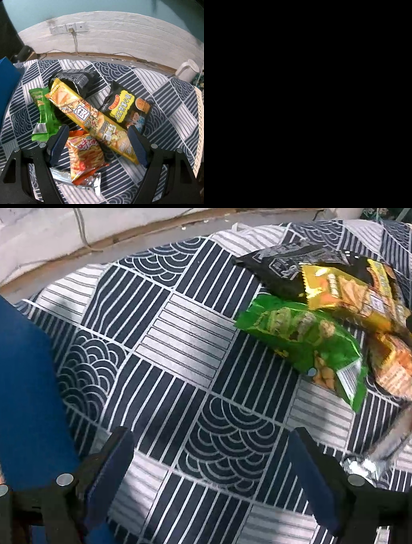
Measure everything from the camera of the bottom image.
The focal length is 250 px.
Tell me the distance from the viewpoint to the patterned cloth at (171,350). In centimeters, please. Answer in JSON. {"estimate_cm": 21.6}
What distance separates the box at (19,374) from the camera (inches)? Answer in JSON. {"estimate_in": 5.6}
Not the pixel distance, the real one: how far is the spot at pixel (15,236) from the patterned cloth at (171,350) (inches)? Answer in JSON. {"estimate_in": 28.9}
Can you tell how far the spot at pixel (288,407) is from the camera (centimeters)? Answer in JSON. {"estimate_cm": 21.9}
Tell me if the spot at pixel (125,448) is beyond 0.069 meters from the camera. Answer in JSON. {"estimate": true}
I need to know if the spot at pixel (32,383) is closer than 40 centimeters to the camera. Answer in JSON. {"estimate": true}
